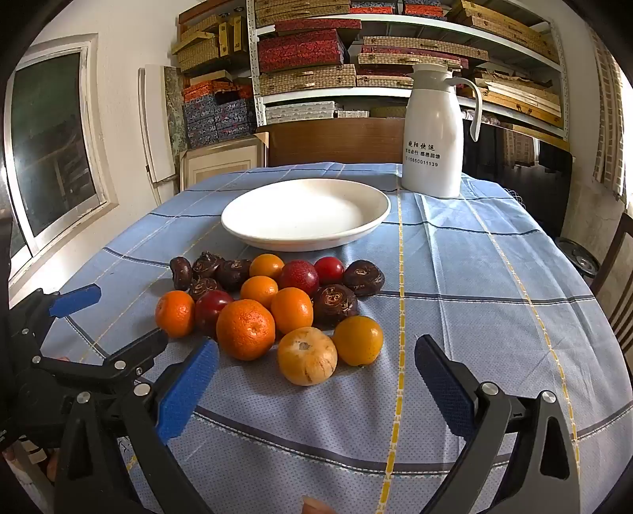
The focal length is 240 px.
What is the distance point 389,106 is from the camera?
1.075 m

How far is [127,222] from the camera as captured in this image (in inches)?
42.57

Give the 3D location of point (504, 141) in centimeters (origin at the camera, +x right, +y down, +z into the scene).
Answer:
(171.7, -117.9, 151.6)

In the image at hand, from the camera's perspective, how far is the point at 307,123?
3.789 feet

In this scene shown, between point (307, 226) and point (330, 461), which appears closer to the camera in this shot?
point (330, 461)

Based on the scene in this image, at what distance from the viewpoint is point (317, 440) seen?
12.4cm

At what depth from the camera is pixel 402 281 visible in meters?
0.250

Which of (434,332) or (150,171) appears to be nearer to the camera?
(434,332)

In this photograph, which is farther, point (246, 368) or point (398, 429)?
point (246, 368)

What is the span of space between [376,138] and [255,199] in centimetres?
98.1

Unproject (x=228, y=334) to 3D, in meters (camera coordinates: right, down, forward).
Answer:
(-0.064, 0.046, 0.162)

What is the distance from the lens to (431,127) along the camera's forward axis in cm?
38.8

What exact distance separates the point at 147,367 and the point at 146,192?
5.097 ft

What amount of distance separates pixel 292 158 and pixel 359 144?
376 mm

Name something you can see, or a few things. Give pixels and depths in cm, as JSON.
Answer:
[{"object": "yellow-orange fruit", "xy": [358, 340], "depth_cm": 16.1}]

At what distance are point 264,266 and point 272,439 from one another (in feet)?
0.522

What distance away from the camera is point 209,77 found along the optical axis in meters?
1.140

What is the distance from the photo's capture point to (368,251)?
0.988ft
